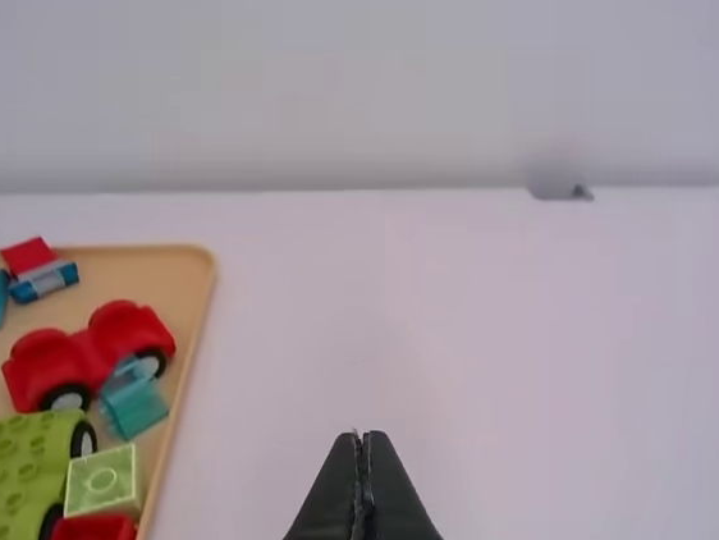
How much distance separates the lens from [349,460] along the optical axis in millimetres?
78

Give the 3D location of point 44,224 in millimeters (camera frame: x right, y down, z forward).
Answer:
(-306, -44, 478)

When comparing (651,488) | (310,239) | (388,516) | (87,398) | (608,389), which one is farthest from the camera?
(310,239)

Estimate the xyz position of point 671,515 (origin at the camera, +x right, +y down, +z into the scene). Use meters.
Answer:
(0.164, 0.129, 0.259)

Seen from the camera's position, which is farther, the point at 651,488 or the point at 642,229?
the point at 642,229

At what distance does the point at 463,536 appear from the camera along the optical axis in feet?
0.812

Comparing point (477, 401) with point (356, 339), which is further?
point (356, 339)

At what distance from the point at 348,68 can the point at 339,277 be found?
22.9 cm

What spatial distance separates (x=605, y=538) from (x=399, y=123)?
42.5 centimetres

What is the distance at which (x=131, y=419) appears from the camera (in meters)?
0.284

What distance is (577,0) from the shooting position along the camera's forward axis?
485mm

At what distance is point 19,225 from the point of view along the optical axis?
478mm

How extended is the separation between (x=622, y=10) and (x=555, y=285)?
295 millimetres

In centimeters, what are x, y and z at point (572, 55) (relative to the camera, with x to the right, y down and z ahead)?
(21.9, -22.0, 51.5)

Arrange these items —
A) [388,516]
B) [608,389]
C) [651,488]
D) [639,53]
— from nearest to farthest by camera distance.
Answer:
1. [388,516]
2. [651,488]
3. [608,389]
4. [639,53]

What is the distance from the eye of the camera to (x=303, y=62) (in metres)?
0.502

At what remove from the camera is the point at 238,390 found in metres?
0.319

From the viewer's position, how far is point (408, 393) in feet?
1.052

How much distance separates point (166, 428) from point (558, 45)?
499mm

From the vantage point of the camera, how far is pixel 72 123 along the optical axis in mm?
522

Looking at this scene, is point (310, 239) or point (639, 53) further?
point (639, 53)

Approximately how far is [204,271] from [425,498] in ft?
0.850
